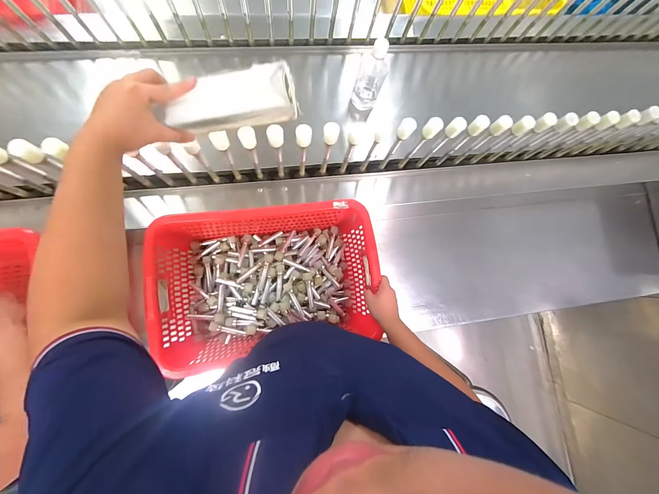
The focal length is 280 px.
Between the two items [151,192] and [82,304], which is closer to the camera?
[82,304]

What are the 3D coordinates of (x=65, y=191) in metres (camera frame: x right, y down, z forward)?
(-0.311, -0.066, 0.334)

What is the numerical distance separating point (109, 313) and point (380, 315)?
478 mm

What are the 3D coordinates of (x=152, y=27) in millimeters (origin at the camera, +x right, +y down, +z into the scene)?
(-400, -496, 641)

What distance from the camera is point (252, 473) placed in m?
0.198

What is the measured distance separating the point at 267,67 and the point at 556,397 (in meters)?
1.926

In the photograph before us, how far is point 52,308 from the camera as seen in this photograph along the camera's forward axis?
0.318m

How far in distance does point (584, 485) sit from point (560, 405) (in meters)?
0.326

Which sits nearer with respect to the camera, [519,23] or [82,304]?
[82,304]

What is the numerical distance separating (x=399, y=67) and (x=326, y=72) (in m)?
0.199

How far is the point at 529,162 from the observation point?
2.494 feet

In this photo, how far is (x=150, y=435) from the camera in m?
0.218

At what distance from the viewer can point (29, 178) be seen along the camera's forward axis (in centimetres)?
54.2

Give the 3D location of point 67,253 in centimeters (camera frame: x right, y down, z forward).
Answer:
(-30.2, 0.8, 32.5)

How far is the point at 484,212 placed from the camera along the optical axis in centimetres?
155.7

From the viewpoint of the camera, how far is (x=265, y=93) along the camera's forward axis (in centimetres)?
40.5

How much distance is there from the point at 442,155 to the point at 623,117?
0.337 metres

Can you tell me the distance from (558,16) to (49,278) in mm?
1141

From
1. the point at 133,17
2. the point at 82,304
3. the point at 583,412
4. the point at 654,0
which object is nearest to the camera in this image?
the point at 82,304

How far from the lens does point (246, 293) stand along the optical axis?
728mm

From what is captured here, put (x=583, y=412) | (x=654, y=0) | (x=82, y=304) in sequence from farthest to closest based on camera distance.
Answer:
(x=583, y=412) > (x=654, y=0) > (x=82, y=304)

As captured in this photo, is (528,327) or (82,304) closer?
(82,304)

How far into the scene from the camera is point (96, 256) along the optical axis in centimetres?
34.9
